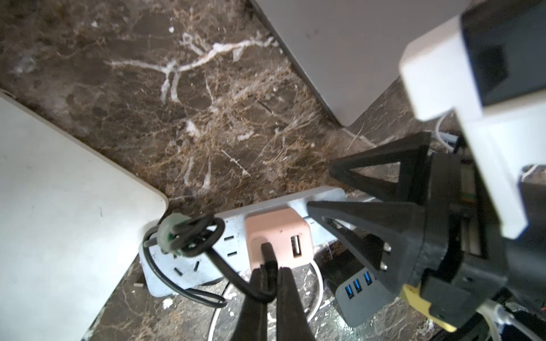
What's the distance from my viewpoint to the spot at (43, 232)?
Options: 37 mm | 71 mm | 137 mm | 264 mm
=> 137 mm
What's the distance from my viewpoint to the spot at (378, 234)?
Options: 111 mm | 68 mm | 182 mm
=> 111 mm
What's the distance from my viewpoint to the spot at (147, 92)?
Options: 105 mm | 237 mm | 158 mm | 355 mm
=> 158 mm
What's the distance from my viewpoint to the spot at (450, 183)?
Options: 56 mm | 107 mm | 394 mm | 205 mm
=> 107 mm
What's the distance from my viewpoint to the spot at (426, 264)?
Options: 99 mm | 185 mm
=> 99 mm
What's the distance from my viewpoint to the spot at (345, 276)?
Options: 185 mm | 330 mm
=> 185 mm
